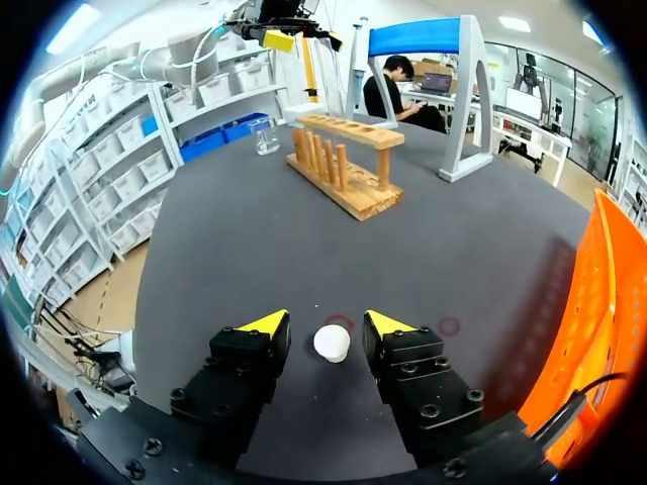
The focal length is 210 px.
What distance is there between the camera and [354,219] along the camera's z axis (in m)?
0.24

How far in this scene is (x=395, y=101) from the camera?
4.338ft

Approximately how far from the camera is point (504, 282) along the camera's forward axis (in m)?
0.14

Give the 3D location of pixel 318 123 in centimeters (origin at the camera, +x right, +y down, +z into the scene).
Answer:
(-1.3, -16.4, 28.2)

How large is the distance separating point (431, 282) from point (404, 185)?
161mm

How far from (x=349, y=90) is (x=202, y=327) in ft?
1.70

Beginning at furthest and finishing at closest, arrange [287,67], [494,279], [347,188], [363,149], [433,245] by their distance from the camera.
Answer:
1. [287,67]
2. [363,149]
3. [347,188]
4. [433,245]
5. [494,279]

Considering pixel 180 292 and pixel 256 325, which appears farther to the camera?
pixel 180 292

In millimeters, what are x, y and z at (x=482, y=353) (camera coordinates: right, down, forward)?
(112, 85, 106)

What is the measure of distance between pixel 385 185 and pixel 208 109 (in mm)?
1855

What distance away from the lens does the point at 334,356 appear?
110 mm

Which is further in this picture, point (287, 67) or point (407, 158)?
point (287, 67)

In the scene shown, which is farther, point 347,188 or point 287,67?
point 287,67

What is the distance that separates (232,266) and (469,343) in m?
0.23

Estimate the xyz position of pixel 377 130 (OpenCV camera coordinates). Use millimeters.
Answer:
(55, -117, 213)

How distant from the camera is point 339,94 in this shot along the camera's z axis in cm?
224.8

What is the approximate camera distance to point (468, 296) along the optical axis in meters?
0.14

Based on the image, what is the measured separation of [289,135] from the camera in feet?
1.88

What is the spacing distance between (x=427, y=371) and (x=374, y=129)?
235 millimetres

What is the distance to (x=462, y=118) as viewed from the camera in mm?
216

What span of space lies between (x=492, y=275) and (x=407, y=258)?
8.7 cm

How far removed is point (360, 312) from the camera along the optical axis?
0.15 metres

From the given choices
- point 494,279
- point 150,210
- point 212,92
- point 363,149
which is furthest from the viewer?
point 150,210
